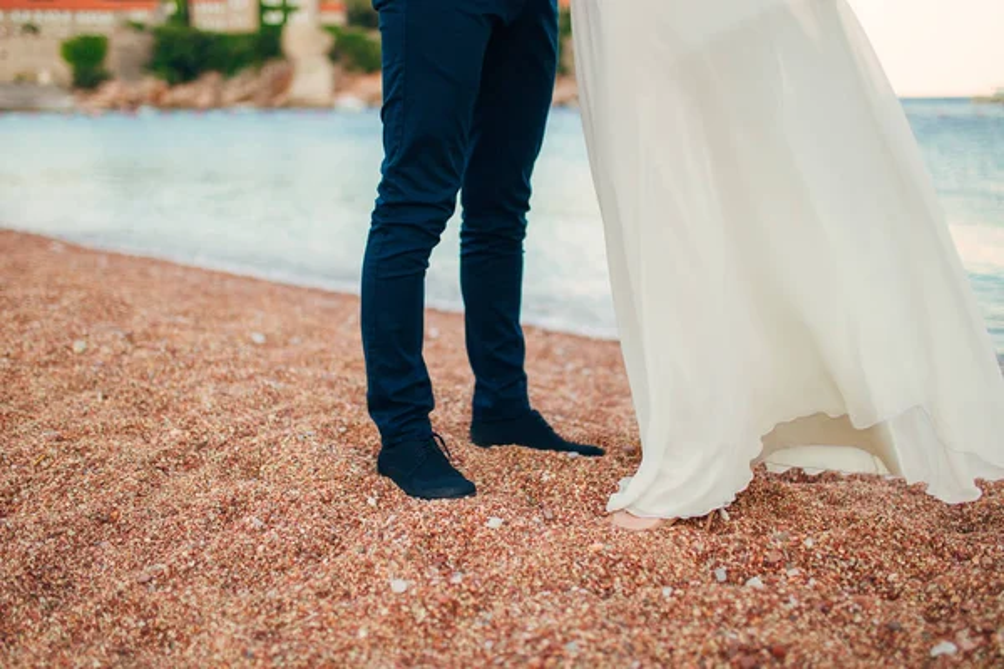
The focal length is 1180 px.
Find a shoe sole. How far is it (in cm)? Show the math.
Location: (537, 450)
Edge pixels: (471, 442), (604, 454)
Apparent span = √((604 − 471)² + (454 − 442)²) = 134 px
True span ≈ 29.0 cm
Depth = focal length × true span / apparent span = 1180 × 29.0 / 134 = 255.4 cm
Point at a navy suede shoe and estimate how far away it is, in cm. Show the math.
Location: (527, 435)
Edge pixels: (471, 427), (604, 452)
Apparent span = √((604 − 471)² + (452 − 427)²) = 135 px
True span ≈ 29.6 cm
Depth = focal length × true span / apparent span = 1180 × 29.6 / 135 = 258.7 cm
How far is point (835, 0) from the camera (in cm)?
206.7
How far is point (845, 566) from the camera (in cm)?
203.3
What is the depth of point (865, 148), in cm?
208.8
